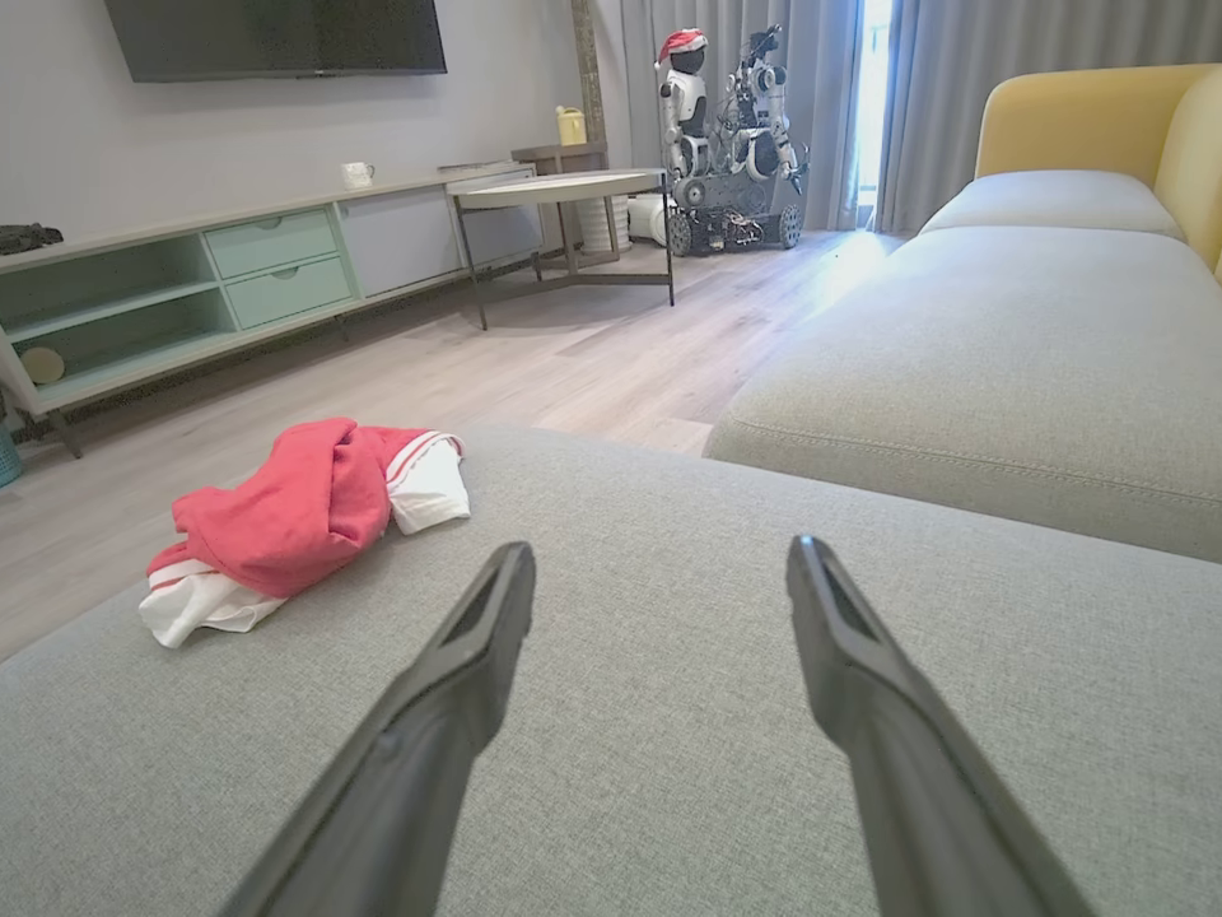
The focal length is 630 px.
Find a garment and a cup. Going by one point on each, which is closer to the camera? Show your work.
Garment: at (348, 475), depth ≈ 39.7 cm
Cup: at (359, 173), depth ≈ 221.7 cm
Compare the depths: 39.7 < 221.7
Closer to the camera: garment
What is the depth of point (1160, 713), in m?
0.250
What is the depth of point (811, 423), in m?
0.625
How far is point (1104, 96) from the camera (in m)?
2.079
